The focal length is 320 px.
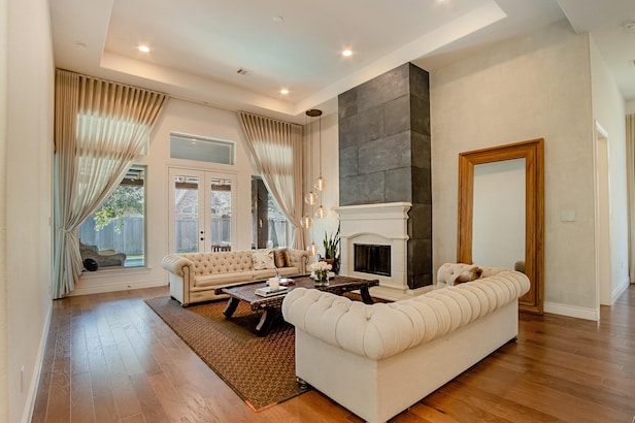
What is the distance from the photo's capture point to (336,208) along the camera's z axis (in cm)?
626

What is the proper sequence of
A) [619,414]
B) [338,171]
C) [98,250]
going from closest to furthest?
[619,414] → [98,250] → [338,171]

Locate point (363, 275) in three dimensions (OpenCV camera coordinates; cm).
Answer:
(83, 117, 586)

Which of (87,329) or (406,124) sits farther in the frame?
(406,124)

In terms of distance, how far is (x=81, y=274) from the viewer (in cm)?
552

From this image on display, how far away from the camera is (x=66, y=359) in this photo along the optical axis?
297cm

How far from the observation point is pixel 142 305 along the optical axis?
4818 mm

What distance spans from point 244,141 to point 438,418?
6.63 meters

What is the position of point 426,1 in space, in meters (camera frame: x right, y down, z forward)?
(1.37, -2.63, 4.06)

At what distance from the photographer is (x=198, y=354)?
10.0 ft

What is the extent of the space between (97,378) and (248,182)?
5289 mm

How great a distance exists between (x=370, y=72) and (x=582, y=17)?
2939 millimetres

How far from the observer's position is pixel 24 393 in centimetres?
192

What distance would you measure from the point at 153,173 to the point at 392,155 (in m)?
4.53

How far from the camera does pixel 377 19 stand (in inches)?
175

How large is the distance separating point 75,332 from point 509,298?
15.1ft

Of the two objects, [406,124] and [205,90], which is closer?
[406,124]

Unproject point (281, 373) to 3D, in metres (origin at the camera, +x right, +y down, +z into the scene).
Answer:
(-0.29, 1.31, 2.62)

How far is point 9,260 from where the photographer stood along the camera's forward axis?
1545 mm

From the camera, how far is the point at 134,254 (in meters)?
6.12

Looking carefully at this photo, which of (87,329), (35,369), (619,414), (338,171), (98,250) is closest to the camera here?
(619,414)

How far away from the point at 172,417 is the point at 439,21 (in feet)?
17.6

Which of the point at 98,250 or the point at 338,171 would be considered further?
the point at 338,171
